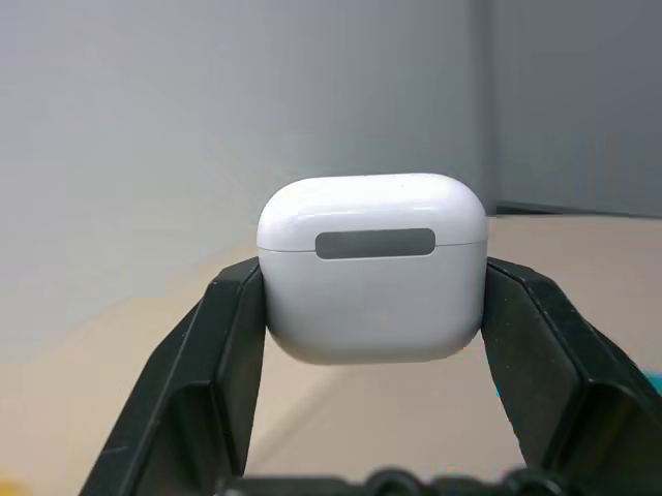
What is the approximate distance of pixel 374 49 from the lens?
2.794 feet

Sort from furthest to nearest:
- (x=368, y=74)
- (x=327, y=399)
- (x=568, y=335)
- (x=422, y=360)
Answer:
1. (x=368, y=74)
2. (x=327, y=399)
3. (x=422, y=360)
4. (x=568, y=335)

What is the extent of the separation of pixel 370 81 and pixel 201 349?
0.886 m

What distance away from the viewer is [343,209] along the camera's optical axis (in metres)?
0.082

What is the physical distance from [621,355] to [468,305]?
1.11 inches

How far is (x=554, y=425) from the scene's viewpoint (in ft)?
0.209

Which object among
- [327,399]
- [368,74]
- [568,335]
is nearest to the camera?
[568,335]

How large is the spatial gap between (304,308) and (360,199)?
25mm

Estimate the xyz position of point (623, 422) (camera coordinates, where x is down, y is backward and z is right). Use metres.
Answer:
(0.025, -0.059, 0.043)

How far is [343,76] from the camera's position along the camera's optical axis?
0.847 m

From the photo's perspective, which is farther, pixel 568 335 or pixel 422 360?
pixel 422 360

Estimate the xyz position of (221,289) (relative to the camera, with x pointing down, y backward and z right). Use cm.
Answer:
(0.7, -7.7, -2.0)

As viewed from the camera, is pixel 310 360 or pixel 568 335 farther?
pixel 310 360

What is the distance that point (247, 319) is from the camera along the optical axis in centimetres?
7.6

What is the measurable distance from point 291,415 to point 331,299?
260 mm

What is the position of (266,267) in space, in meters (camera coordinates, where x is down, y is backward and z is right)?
(0.003, -0.085, -0.013)

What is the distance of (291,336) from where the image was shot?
88mm

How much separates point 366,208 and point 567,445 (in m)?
0.053

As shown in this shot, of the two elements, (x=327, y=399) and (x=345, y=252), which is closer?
(x=345, y=252)

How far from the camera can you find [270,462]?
0.274 meters

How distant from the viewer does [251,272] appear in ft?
0.277

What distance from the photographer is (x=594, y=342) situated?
62 mm

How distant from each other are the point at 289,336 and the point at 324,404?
0.251m
